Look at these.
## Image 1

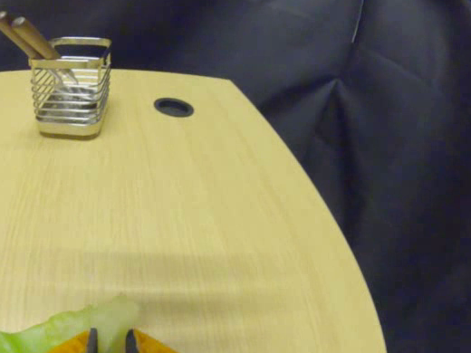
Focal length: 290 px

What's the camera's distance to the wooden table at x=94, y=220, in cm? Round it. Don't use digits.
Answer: twenty-one centimetres
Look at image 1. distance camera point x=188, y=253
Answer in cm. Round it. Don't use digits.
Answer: twenty-two centimetres
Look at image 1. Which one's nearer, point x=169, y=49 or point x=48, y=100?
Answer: point x=48, y=100
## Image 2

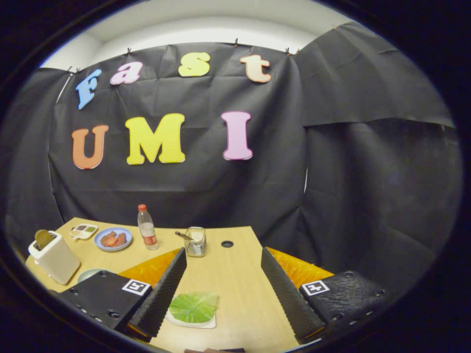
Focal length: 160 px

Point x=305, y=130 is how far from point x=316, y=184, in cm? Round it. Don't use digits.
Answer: thirty-seven centimetres
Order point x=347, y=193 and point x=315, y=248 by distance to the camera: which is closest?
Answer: point x=347, y=193
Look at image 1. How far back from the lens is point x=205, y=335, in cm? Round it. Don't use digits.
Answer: seventeen centimetres
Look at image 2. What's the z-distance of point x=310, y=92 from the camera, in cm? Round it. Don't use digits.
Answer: seventy-three centimetres
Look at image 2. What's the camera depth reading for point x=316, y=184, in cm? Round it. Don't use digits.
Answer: seventy-eight centimetres
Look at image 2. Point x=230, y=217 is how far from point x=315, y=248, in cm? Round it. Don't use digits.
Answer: fifty-seven centimetres
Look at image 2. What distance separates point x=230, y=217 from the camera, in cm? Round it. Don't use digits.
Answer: ninety-four centimetres
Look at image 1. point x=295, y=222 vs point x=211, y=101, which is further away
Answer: point x=211, y=101
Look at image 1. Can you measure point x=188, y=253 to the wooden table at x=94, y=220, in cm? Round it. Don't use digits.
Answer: eight centimetres
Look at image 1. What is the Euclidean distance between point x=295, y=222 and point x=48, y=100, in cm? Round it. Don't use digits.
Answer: twenty-nine centimetres
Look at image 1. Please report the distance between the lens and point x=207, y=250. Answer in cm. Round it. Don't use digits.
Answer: twenty-three centimetres
